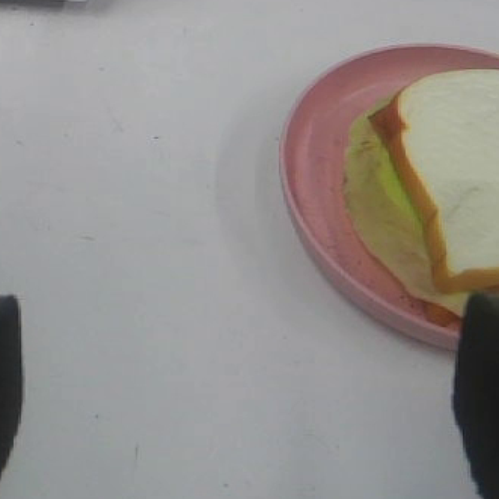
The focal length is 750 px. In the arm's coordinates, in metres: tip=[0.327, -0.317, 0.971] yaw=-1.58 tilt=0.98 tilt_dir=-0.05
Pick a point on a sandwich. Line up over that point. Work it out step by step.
Sandwich: at (475, 189)
Where the gripper would land: below the image
Gap right in the image ≈ 0.137 m
Gap up in the image ≈ 0.164 m
Image right, in the arm's axes = (cos(yaw), sin(yaw)) = (cos(-1.58), sin(-1.58)) = (-0.009, -1.000)
Image up, in the arm's axes = (-sin(yaw), cos(yaw)) = (1.000, -0.009)
Move = gap right · image right + gap up · image up = 0.137 · (-0.009, -1.000) + 0.164 · (1.000, -0.009) = (0.163, -0.138) m
Goal = tip + move = (0.327, -0.317) + (0.163, -0.138) = (0.490, -0.455) m
Distance to move = √(0.163² + (-0.138)²) = 0.214 m
Lined up before moving (within 0.02 m)? 0.214 ≥ 0.02, so no
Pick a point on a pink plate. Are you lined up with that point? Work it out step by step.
Pink plate: at (368, 77)
Where the gripper would land: below the image
Gap right in the image ≈ 0.103 m
Gap up in the image ≈ 0.272 m
Image right, in the arm's axes = (cos(yaw), sin(yaw)) = (cos(-1.58), sin(-1.58)) = (-0.009, -1.000)
Image up, in the arm's axes = (-sin(yaw), cos(yaw)) = (1.000, -0.009)
Move = gap right · image right + gap up · image up = 0.103 · (-0.009, -1.000) + 0.272 · (1.000, -0.009) = (0.271, -0.105) m
Goal = tip + move = (0.327, -0.317) + (0.271, -0.105) = (0.598, -0.422) m
Distance to move = √(0.271² + (-0.105)²) = 0.291 m
Lined up (within 0.02 m)? 0.291 ≥ 0.02, so no
